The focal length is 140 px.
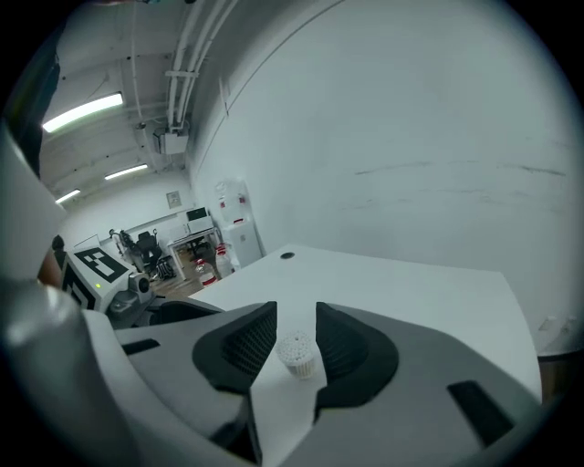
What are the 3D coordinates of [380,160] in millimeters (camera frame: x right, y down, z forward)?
(361, -303, 479)

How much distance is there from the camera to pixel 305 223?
919 millimetres

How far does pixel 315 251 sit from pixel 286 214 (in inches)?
19.49

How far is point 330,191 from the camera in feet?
2.30

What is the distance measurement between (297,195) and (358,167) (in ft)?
1.38

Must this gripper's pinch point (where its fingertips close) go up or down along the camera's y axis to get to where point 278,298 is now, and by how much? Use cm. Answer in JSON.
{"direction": "down", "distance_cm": 13.4}

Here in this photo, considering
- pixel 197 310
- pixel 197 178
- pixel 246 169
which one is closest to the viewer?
pixel 197 310

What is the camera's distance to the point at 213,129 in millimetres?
1509

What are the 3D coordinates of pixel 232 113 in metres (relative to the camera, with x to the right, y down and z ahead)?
(-0.636, -1.243, 1.084)

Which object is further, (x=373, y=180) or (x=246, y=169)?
(x=246, y=169)

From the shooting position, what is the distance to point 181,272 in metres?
2.22

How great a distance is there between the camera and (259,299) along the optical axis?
1.262 ft

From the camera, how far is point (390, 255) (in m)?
0.58

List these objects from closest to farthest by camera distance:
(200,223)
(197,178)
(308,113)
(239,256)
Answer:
(308,113) < (239,256) < (200,223) < (197,178)

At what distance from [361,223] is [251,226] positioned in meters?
1.11

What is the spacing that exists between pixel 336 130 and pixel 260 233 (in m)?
1.14

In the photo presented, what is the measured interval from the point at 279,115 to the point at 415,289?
1.10 m

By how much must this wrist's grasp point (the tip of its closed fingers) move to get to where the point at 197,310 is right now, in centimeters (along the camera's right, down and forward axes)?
(-12.2, 5.0, 4.2)

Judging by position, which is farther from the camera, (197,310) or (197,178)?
(197,178)

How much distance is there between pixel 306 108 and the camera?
60.4 cm

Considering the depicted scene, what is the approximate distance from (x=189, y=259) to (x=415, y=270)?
4.57 metres

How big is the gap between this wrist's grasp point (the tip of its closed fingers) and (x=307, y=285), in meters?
0.32

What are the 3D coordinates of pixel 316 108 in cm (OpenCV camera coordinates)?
(11.5, -65.1, 56.9)

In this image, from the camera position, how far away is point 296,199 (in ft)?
2.96

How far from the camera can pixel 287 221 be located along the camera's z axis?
41.00 inches

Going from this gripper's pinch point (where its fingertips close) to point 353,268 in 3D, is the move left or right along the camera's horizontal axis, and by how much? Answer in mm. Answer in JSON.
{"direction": "right", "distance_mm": 205}

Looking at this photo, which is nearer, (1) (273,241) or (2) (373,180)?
(2) (373,180)
